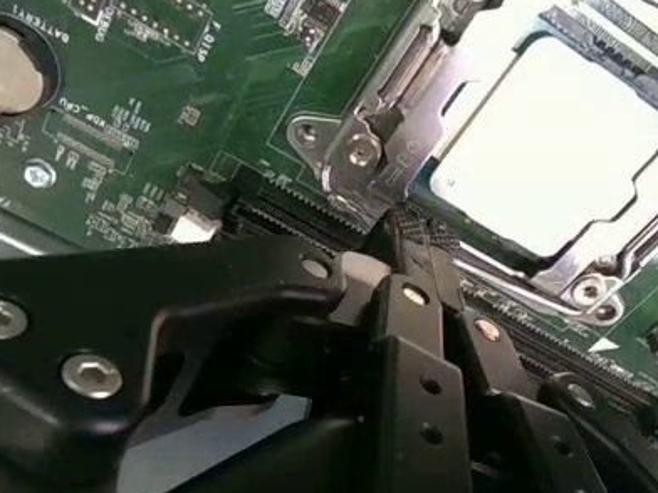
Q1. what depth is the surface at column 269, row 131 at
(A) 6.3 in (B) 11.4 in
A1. A

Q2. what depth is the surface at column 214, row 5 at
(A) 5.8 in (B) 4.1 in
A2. A

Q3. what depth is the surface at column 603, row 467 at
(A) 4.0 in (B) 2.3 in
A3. A

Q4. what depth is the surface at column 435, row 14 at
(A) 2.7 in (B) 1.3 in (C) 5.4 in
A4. C

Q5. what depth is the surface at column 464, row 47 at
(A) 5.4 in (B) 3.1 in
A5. A

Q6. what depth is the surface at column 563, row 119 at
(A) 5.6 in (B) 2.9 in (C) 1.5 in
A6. A

